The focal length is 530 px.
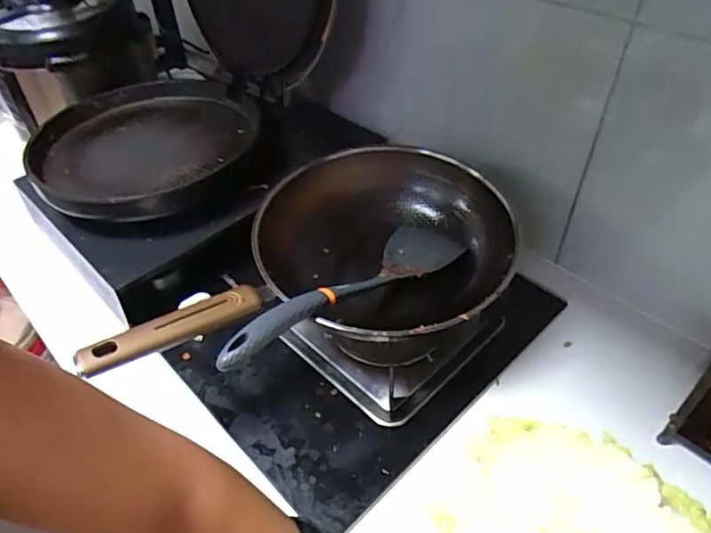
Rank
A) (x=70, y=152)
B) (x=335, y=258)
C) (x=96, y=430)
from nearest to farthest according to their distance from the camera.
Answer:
(x=96, y=430) → (x=335, y=258) → (x=70, y=152)

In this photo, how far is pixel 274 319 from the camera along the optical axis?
501 mm

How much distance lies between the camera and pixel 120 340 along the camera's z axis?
47.5 cm

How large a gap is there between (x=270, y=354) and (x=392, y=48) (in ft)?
1.66

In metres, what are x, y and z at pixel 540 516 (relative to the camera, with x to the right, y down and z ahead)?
(0.170, 0.230, 0.489)

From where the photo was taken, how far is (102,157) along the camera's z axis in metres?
0.76

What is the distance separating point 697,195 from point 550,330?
9.50 inches

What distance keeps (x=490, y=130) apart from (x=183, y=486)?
29.19 inches

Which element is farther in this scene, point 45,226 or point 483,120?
point 483,120

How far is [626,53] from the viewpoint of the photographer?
558 millimetres

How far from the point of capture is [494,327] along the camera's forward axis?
0.68 m

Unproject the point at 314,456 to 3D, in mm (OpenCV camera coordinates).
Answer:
(-45, 207, 574)

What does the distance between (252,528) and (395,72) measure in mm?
710

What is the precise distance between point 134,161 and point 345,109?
0.39 meters

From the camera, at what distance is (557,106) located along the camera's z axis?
807mm

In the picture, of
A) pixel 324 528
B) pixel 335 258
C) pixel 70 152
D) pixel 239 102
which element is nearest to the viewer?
pixel 324 528

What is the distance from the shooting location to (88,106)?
33.04 inches

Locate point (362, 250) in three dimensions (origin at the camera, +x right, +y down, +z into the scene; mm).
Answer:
(9, -20, 694)

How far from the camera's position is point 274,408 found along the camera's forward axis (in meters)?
0.62

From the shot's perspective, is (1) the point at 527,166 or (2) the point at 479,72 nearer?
(2) the point at 479,72

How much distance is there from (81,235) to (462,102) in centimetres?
60.7

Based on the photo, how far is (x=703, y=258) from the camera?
2.173ft

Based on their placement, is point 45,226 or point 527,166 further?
point 527,166
